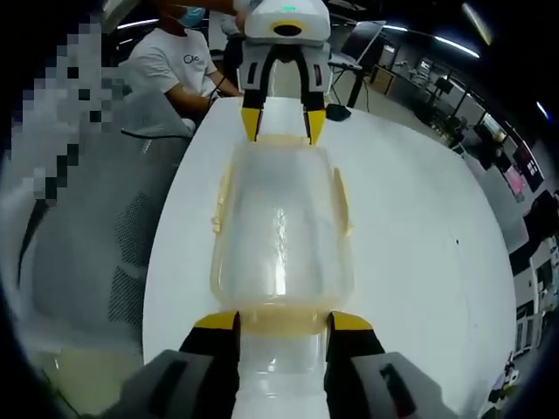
**Say which is more distant from the camera: pixel (350, 197) or pixel (266, 114).**
pixel (266, 114)

**Could you estimate how far pixel (403, 87) is from the camera in cm? Round it.**
275

**Which is the far one, pixel (388, 305) or pixel (150, 178)?**
pixel (150, 178)

**What's the z-distance of pixel (436, 228) from the camera in cm? Round it.**
28

